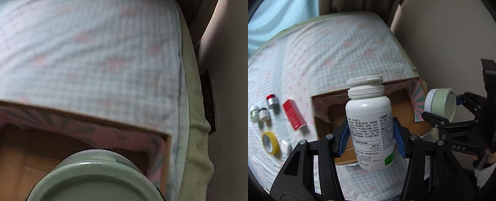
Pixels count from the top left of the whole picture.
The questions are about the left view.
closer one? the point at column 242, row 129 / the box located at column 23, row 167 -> The box located at column 23, row 167
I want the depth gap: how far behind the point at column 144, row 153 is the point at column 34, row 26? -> ~13.5 cm
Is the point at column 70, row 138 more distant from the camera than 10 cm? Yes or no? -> Yes
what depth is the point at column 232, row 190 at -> ~36.6 cm
